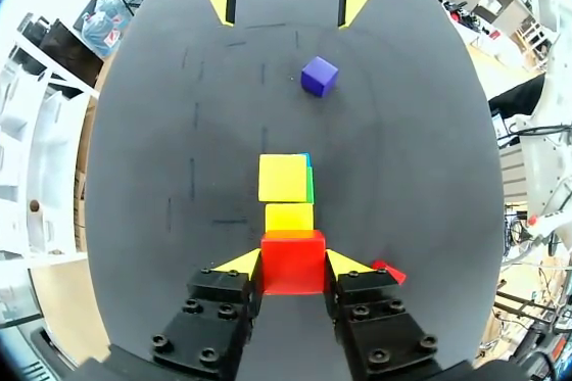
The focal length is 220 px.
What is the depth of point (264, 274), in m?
0.102
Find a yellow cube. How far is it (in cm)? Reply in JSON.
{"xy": [281, 172], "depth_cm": 13.9}
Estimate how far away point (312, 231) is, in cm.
12.3
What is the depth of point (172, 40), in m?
0.260
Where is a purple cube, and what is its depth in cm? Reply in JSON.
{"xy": [320, 74], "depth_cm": 21.6}
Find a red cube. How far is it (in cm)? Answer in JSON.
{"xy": [293, 253], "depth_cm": 10.3}
